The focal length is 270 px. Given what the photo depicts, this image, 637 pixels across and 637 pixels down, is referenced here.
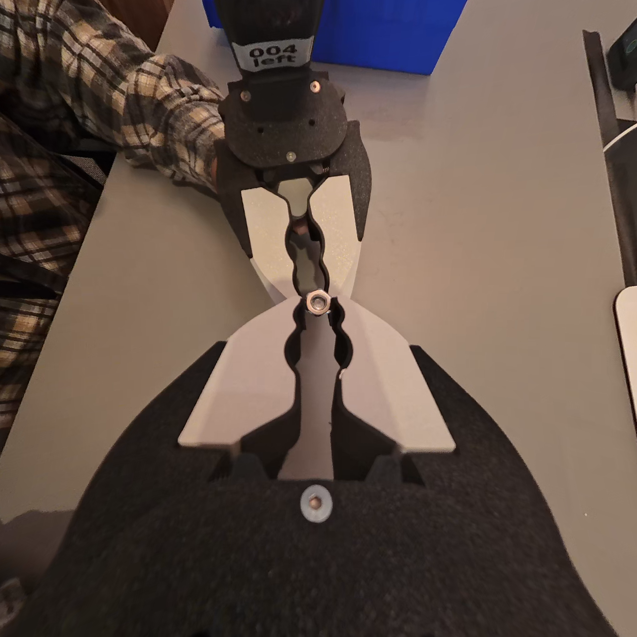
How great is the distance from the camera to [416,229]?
0.974 ft

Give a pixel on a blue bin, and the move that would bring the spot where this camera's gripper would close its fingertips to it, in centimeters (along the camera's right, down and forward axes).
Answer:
[379,41], offset (7.2, -32.0, 17.5)

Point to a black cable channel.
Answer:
(606,103)

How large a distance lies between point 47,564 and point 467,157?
1.854ft

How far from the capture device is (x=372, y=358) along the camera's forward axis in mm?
89

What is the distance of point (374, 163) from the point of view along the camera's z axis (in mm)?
317

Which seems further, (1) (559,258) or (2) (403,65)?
(2) (403,65)

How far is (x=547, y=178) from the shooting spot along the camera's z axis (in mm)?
318

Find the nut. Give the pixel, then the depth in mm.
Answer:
(318,305), 145 mm

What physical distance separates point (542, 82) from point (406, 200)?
0.891ft

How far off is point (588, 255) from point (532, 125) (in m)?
0.18

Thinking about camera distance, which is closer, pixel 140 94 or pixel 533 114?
pixel 140 94

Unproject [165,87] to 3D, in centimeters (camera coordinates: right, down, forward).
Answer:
(-13.9, -21.0, 24.2)

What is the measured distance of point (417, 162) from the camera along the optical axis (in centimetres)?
31.9

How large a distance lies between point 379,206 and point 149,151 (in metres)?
0.25

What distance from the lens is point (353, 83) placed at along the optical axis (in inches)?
13.61

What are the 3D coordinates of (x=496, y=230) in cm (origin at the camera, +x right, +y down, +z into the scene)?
(19.9, -9.9, 29.9)

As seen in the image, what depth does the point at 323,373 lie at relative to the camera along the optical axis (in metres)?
0.26

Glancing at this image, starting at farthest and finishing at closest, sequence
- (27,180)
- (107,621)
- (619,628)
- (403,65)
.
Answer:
(403,65) → (27,180) → (619,628) → (107,621)

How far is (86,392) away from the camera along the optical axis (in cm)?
24.4
